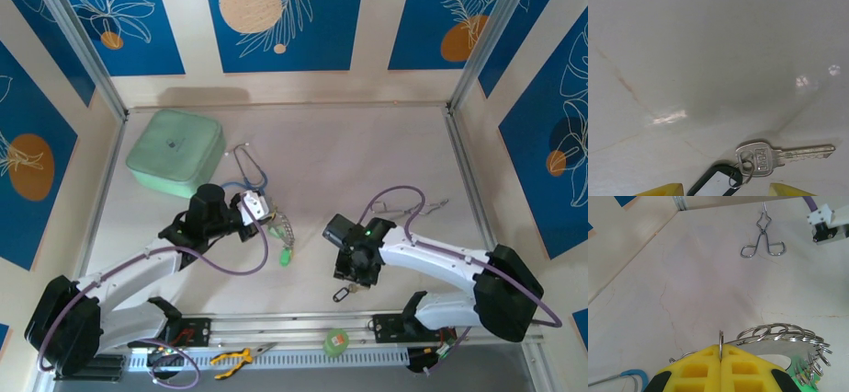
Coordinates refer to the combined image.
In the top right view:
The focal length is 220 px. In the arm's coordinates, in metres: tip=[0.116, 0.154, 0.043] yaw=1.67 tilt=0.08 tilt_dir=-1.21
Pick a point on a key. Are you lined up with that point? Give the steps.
Key: at (769, 157)
Where the gripper would land: (730, 148)
Gap right in the picture ≈ 0.022 m
Gap up in the picture ≈ -0.004 m
Picture right, in the arm's axes = (cos(yaw), sin(yaw)) = (cos(1.67), sin(1.67)) = (-0.099, 0.995)
Picture up, in the arm's axes = (-sin(yaw), cos(yaw)) = (-0.995, -0.099)
Move = gap right × picture right + gap up × picture up = 0.022 × (-0.099, 0.995) + (-0.004) × (-0.995, -0.099) = (0.002, 0.022) m
New position = tip + move = (0.116, 0.154) + (0.002, 0.022) = (0.118, 0.176) m
Length of the move = √(0.002² + 0.022²) = 0.022 m
Lined up (within 0.02 m)? 0.022 ≥ 0.02, so no
